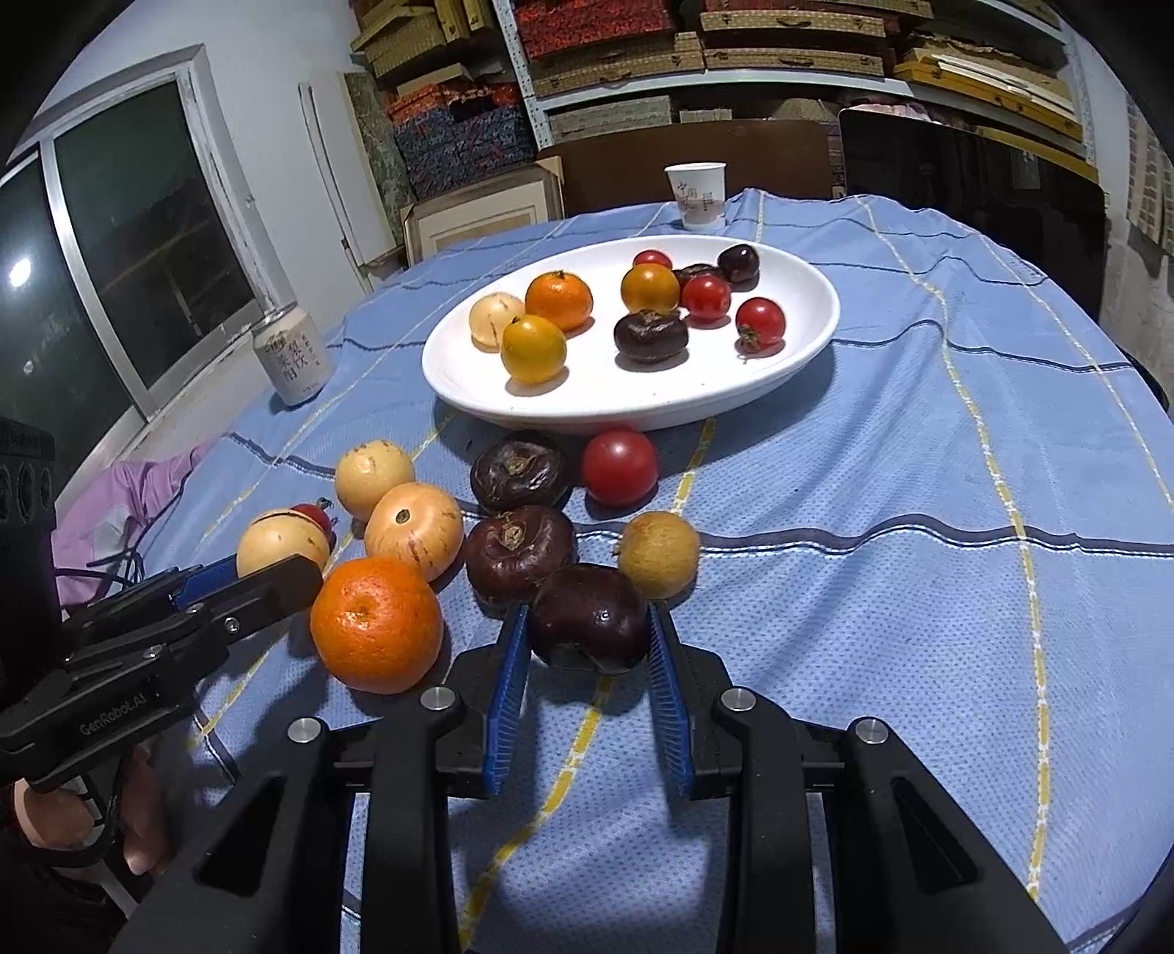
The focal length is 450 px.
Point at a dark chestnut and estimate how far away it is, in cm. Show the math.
Location: (589, 628)
Opposite edges: (527, 618), (648, 618)
Size in pixels = 648 - 527 = 121 px
True size ~ 3.1 cm
Depth = focal length * true size / size in pixels = 450 * 3.1 / 121 = 11.5 cm
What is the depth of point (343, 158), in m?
1.088
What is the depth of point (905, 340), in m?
0.212
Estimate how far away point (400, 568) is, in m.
0.137
